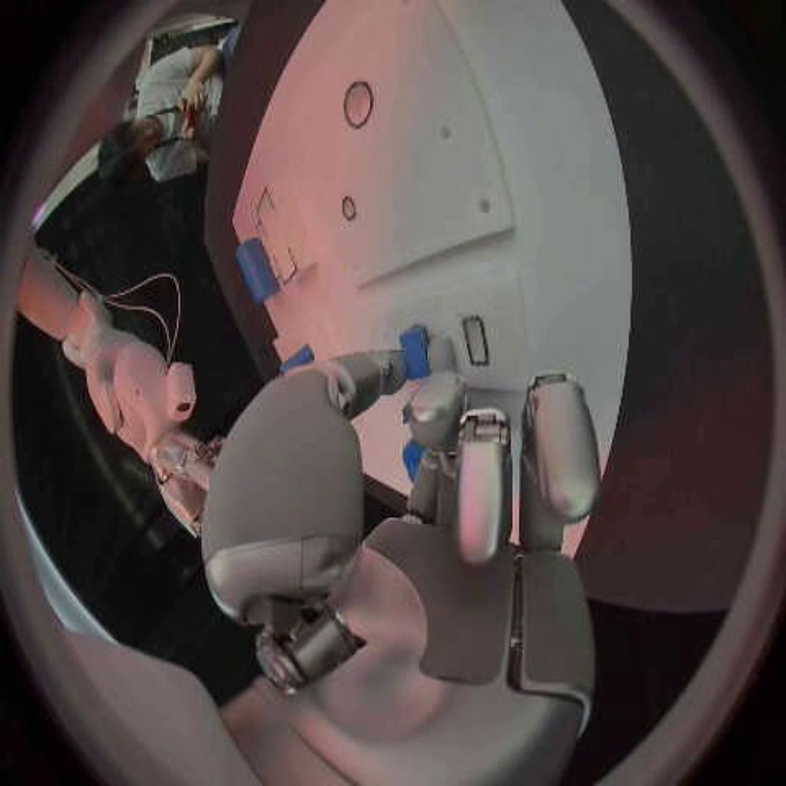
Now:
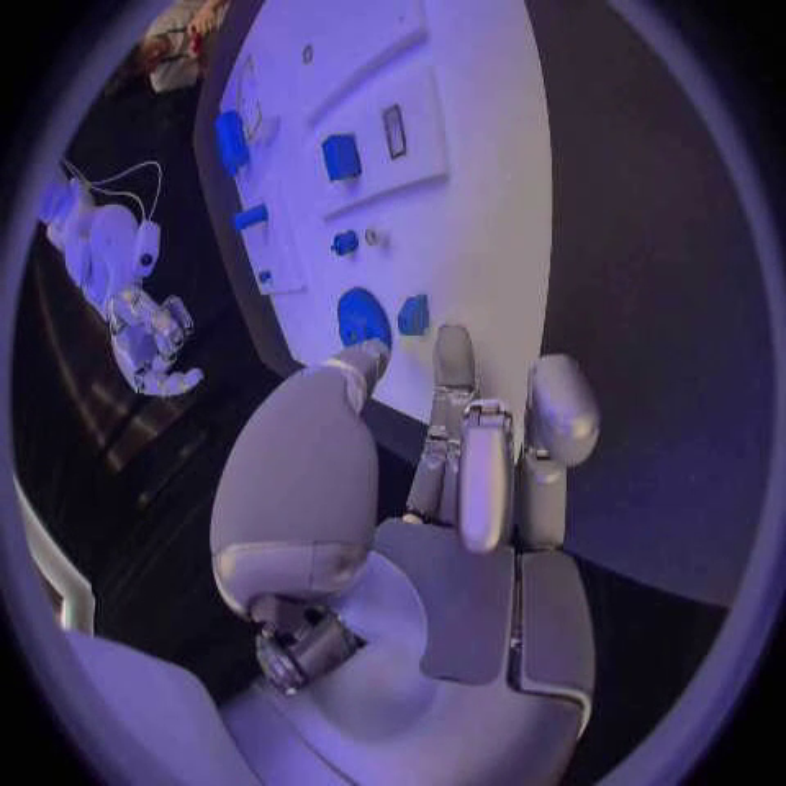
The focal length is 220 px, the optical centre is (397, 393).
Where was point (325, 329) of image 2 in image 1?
[382, 455]
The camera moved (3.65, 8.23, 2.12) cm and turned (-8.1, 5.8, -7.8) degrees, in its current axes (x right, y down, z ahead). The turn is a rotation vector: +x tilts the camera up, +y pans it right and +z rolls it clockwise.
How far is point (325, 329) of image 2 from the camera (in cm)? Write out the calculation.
In image 1: (382, 455)
Lens distortion: too large to triangulate
Estimated depth ~ 26.0 cm
